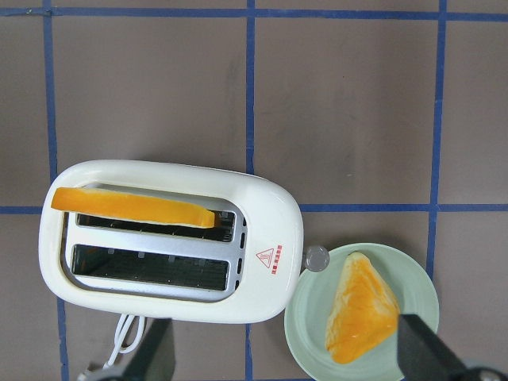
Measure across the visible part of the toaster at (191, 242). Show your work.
Real size ~ 21.9 cm
Opposite edges: (39, 229), (302, 253)
Size in the image = sqrt((302 - 39)**2 + (253 - 229)**2) = 264 px
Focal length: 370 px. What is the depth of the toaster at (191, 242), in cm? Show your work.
Distance = focal length * real size / size in the image = 370 * 21.9 / 264 = 30.7 cm
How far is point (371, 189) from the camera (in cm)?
47.4
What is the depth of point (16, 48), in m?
0.437
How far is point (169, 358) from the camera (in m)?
0.138
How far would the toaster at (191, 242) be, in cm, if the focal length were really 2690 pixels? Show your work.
Distance = focal length * real size / size in the image = 2690 * 21.9 / 264 = 223.1 cm
